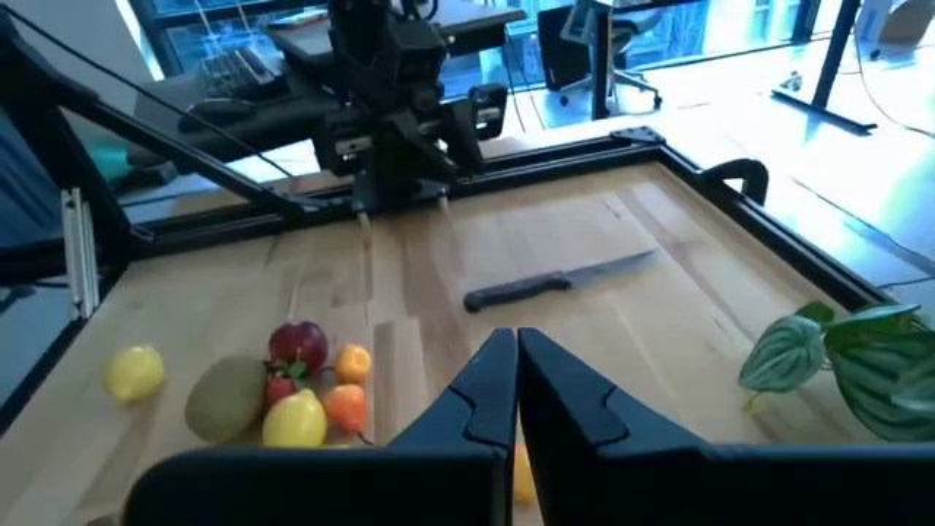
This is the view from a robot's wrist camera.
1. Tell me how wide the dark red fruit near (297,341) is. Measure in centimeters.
4.7 cm
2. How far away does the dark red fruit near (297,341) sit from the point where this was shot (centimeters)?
39.1 cm
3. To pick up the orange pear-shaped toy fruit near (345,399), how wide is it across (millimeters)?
29 mm
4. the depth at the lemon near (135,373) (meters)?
0.395 m
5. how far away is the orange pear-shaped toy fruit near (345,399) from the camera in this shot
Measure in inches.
13.9 in
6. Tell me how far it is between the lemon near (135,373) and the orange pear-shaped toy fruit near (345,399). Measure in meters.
0.196 m
